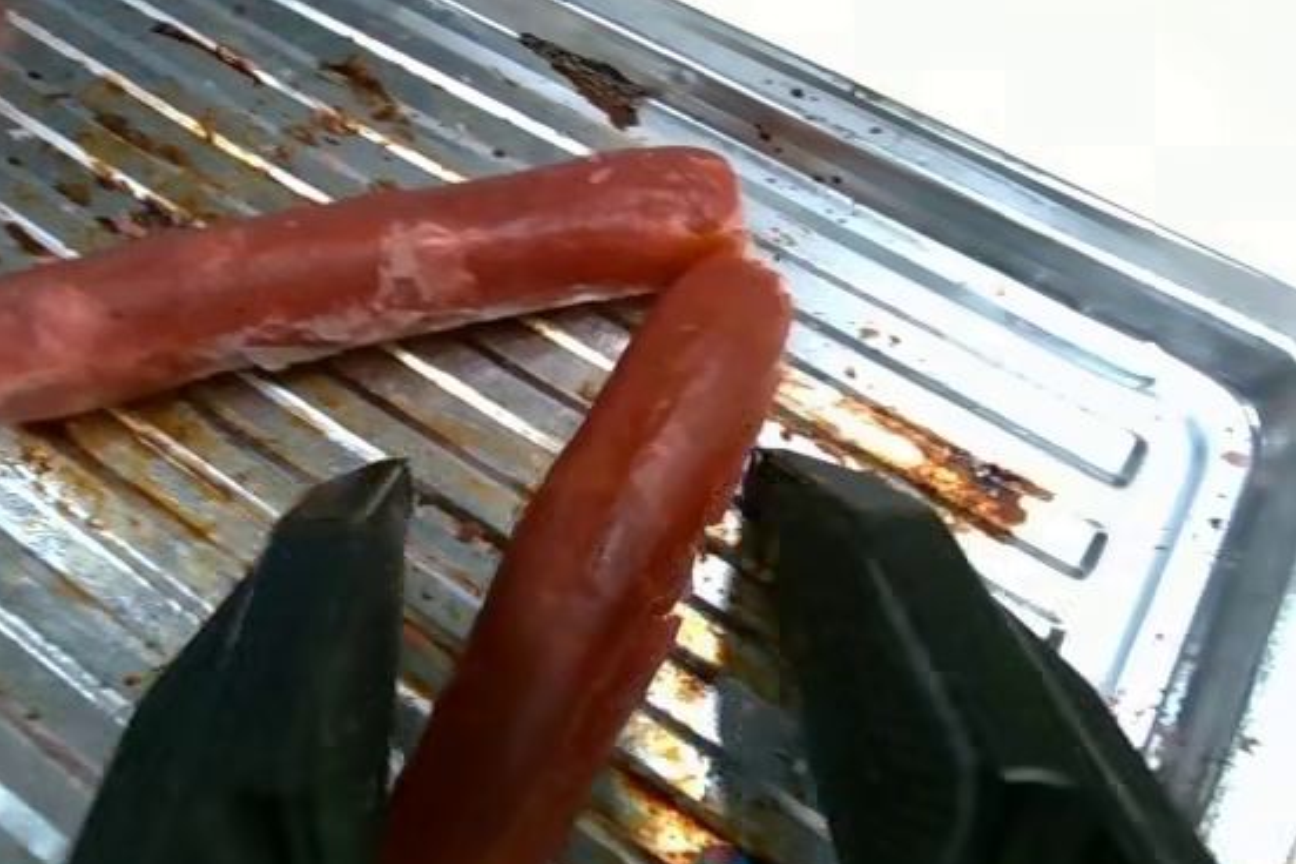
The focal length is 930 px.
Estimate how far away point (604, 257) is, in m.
0.10
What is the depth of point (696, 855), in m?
0.09
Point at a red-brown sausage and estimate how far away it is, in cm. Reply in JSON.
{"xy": [571, 632], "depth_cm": 8.4}
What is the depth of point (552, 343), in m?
0.11
